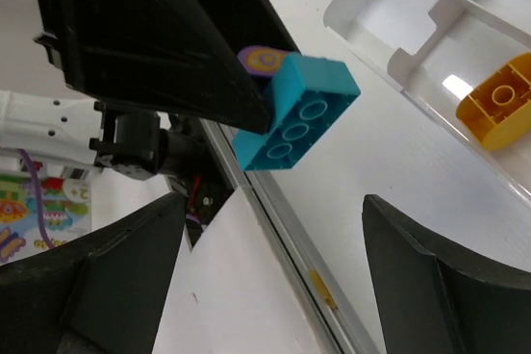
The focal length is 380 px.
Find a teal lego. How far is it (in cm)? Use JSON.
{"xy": [311, 90], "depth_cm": 14.9}
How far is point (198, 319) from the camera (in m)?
0.472
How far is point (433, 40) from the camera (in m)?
0.321
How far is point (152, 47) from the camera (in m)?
0.152
